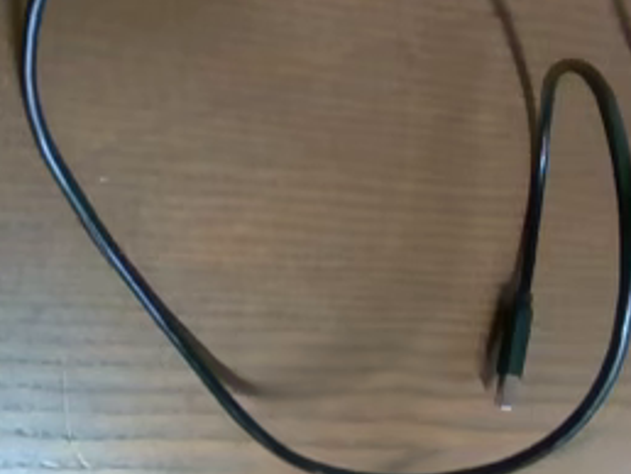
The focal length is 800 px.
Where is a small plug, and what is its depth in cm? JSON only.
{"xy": [509, 338], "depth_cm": 31.1}
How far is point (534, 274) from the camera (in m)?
0.315
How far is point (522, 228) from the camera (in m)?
0.308
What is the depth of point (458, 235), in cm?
29.8
